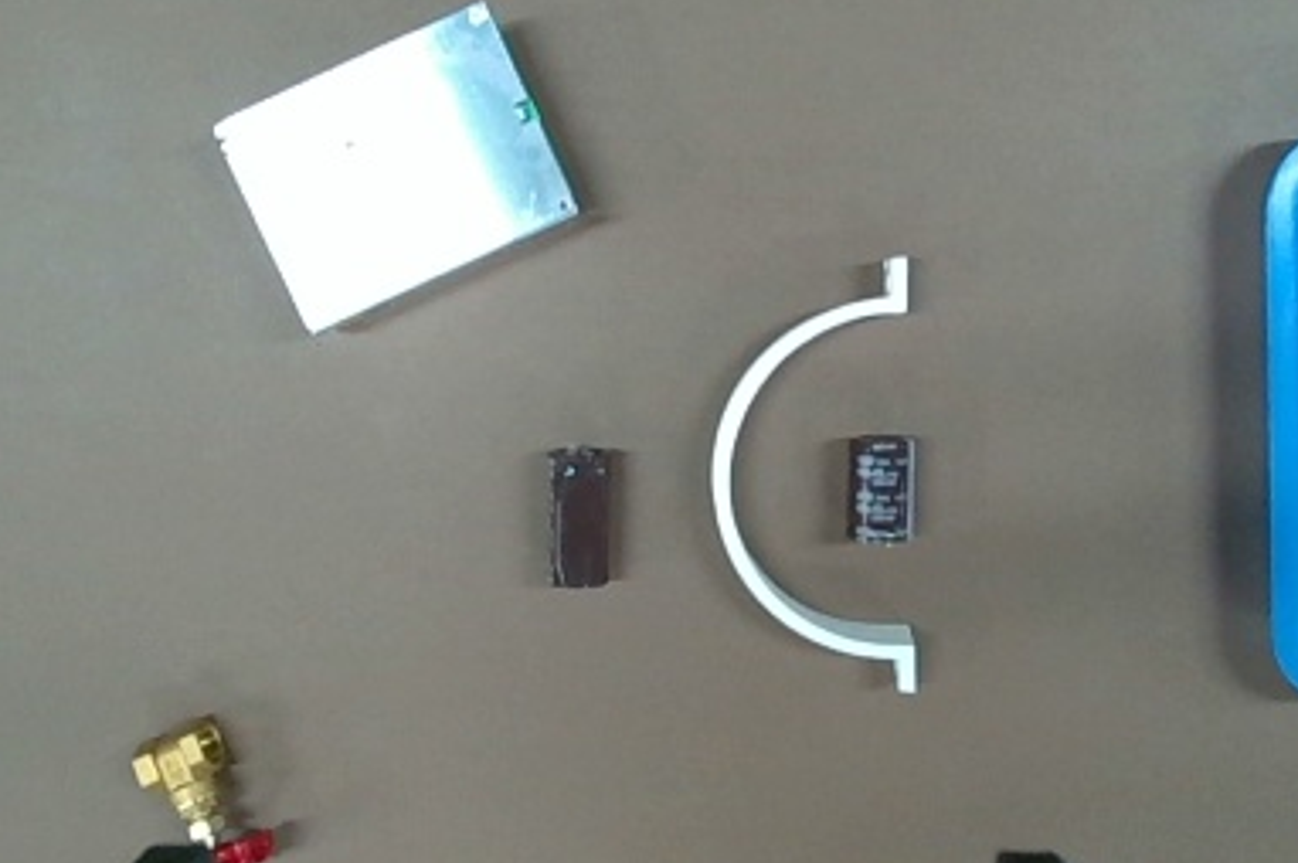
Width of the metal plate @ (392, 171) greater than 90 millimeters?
Yes.
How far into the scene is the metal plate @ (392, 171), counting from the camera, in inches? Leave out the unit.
22.3
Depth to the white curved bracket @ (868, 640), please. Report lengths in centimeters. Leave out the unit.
60.7
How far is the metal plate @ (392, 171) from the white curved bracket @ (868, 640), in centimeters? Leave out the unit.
29.9
